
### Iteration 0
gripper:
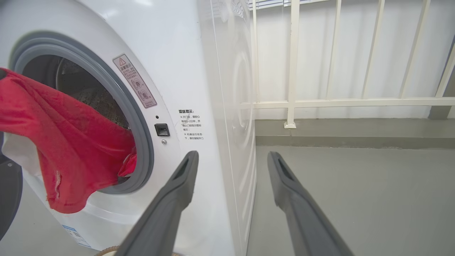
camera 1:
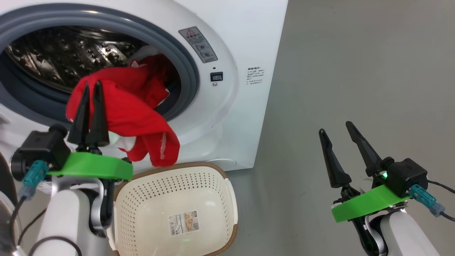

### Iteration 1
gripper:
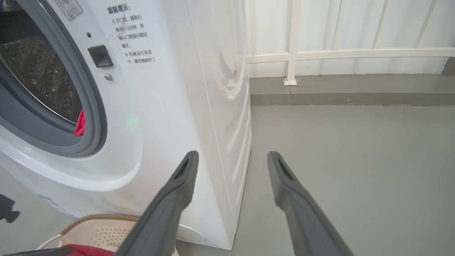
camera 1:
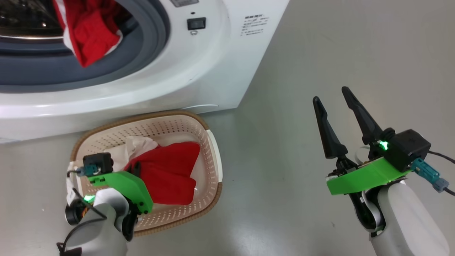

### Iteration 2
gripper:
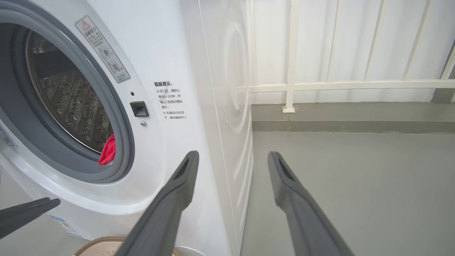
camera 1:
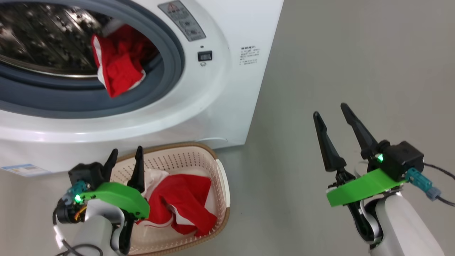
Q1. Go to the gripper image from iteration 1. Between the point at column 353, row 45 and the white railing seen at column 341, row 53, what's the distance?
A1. The distance is about 4.7 in.

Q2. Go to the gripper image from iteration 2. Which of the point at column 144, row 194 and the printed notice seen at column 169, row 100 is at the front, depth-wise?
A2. The printed notice seen at column 169, row 100, by the look of it.

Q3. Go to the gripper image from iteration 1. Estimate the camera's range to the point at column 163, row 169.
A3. I'd estimate 10.3 in.

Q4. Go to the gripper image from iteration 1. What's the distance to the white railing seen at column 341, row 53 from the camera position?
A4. Maybe 35.9 in.

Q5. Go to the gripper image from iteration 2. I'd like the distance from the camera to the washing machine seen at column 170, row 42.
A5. It's about 6.7 in away.

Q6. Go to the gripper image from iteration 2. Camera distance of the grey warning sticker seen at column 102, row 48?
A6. That's 8.2 in.

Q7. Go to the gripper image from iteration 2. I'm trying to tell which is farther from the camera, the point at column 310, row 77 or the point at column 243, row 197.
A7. The point at column 310, row 77, by depth.

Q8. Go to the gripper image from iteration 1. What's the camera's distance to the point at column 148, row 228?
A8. The point at column 148, row 228 sits about 2.4 in away.

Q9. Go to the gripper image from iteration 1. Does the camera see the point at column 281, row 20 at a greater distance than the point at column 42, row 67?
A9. Yep

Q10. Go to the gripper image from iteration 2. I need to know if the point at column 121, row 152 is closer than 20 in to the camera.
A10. Yep

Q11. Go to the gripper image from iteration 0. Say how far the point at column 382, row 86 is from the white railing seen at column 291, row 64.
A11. It comes to 21.9 in.

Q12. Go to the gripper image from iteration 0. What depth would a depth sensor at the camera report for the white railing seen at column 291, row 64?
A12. 40.3 in.

